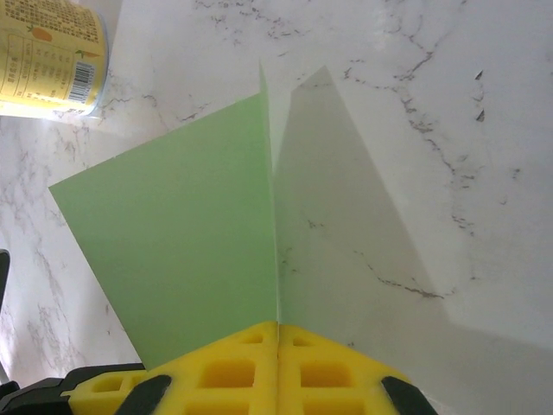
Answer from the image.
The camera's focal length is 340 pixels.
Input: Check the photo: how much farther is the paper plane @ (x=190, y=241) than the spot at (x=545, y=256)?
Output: Estimated 4.6 cm.
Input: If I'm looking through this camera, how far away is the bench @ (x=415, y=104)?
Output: It's roughly 9.6 cm from the lens.
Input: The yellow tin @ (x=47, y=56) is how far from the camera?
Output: That's 20.5 cm.
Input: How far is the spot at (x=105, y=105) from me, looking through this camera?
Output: Close to 23.3 cm.
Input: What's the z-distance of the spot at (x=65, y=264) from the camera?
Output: The camera is 29.6 cm from the spot at (x=65, y=264).
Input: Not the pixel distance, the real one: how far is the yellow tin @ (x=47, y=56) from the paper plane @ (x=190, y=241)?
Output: Just about 17.1 cm.
